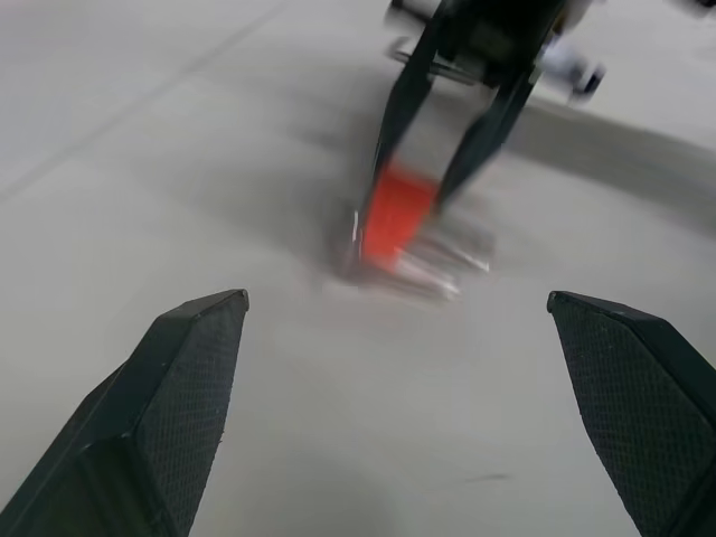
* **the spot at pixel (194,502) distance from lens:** 7.1 centimeters
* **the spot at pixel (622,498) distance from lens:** 7.5 centimeters
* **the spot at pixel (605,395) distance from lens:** 8.1 centimeters
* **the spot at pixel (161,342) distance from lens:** 6.9 centimeters
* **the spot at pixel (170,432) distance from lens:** 6.4 centimeters
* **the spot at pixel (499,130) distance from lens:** 19.1 centimeters
